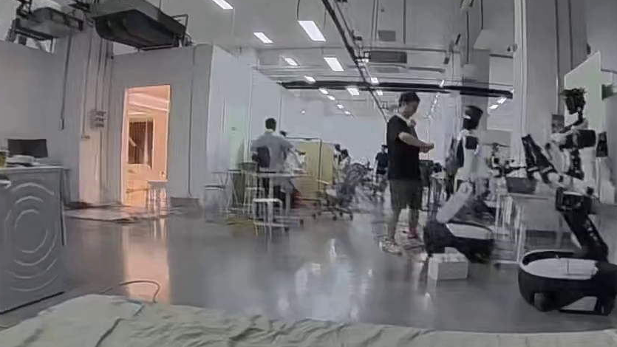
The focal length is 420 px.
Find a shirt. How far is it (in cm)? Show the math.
Pixel: (403, 158)
Opposite edges: (403, 117), (403, 179)
Apparent size = 179 - 117 = 62 px
True size ≈ 64.5 cm
Depth = focal length * true size / apparent size = 420 * 64.5 / 62 = 436.9 cm
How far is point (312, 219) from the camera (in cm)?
642.1
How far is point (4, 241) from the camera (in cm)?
185.6
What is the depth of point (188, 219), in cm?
597.9
